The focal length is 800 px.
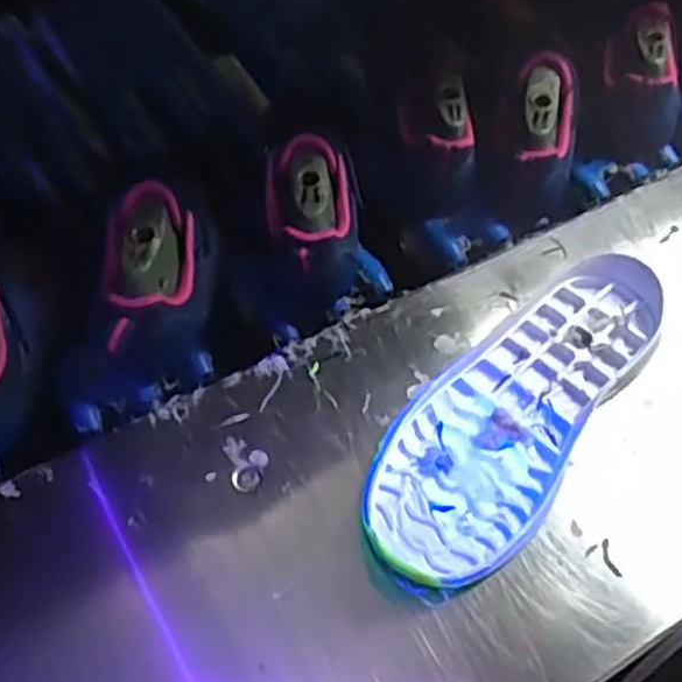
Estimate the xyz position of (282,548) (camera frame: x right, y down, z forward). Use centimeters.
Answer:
(-3.0, 10.8, 41.2)

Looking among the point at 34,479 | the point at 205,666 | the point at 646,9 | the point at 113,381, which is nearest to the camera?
the point at 205,666

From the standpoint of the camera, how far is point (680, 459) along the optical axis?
0.455m

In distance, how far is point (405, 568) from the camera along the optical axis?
0.392 m

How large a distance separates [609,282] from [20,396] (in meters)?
0.367

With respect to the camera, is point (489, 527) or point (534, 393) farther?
point (534, 393)

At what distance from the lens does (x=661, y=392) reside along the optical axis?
0.481m

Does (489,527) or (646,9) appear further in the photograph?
(646,9)

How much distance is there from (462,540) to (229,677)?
133 millimetres

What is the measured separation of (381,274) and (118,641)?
11.58 inches

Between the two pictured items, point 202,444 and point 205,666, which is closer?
point 205,666

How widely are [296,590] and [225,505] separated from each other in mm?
60

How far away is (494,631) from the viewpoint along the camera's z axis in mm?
392

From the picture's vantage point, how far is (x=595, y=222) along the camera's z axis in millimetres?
557

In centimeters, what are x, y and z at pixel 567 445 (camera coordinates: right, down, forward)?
(12.4, 5.8, 44.1)

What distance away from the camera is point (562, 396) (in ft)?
1.509

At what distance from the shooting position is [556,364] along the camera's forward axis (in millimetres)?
472

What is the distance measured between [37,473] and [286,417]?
13.8 cm

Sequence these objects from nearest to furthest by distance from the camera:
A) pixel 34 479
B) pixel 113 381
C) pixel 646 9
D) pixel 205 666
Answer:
pixel 205 666, pixel 34 479, pixel 113 381, pixel 646 9

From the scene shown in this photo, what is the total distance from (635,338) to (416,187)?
0.208m

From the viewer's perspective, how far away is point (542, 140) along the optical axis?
1.829 ft

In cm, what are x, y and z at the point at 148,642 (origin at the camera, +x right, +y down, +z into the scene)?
(-9.6, 15.0, 39.1)

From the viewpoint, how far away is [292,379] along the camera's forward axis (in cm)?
46.9
